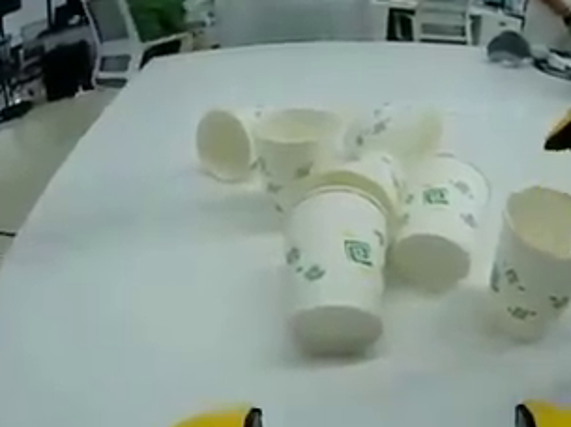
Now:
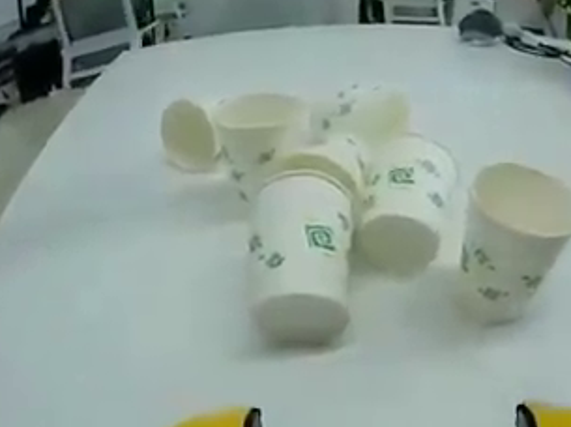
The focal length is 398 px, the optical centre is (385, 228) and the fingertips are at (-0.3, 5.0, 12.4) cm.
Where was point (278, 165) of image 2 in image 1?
[316, 180]
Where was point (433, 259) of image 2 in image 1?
[464, 277]
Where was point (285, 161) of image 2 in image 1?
[323, 177]
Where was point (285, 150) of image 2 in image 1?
[322, 166]
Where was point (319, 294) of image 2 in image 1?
[356, 307]
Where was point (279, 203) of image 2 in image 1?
[318, 217]
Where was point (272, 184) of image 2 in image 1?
[310, 198]
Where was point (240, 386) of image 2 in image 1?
[266, 394]
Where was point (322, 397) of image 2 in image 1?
[353, 406]
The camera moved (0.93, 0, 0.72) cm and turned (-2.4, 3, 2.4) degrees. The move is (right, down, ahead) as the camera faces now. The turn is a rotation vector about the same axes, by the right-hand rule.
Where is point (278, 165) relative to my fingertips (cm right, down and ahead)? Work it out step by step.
In image 1: (316, 180)
Lens distortion: too large to triangulate
Estimated depth: about 26.2 cm
Right of the camera: about -7.3 cm
Down from the camera: about -4.3 cm
From the fingertips = (right, down, depth) - fingertips = (-7.3, -4.3, 26.2) - (-0.3, 5.0, 12.4) = (-7.0, -9.3, 13.8) cm
Between the fingers? no
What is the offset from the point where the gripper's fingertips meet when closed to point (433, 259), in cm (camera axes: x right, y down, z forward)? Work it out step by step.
In image 1: (464, 277)
Lens distortion: too large to triangulate
Estimated depth: about 27.0 cm
Right of the camera = (x - centre x) * depth / focal length = (433 - 385) * 27.0 / 398 = 3.3 cm
Down from the camera = (y - centre y) * depth / focal length = (259 - 228) * 27.0 / 398 = 2.1 cm
From the fingertips = (right, down, depth) - fingertips = (3.3, 2.1, 27.0) - (-0.3, 5.0, 12.4) = (3.6, -2.9, 14.6) cm
Between the fingers? no
